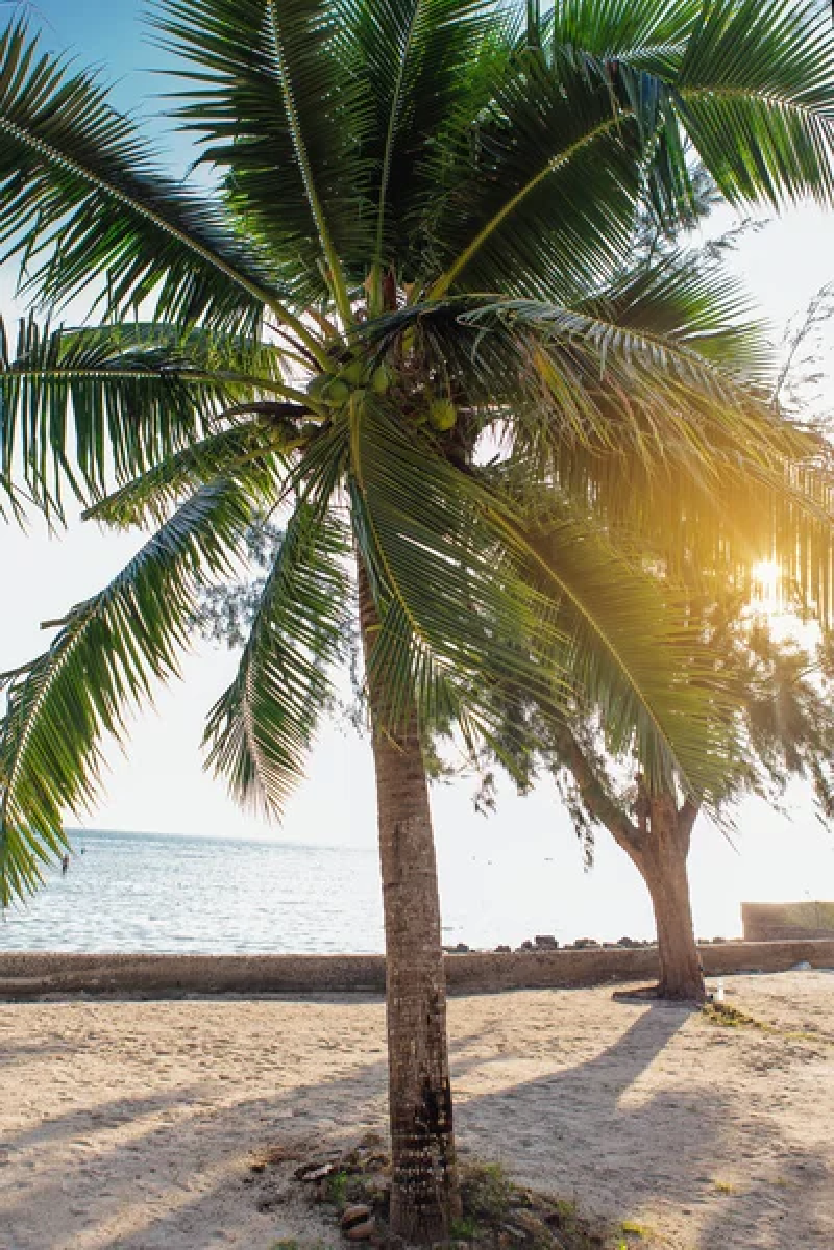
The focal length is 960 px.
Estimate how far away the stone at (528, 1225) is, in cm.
429.5
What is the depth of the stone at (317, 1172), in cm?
499.6
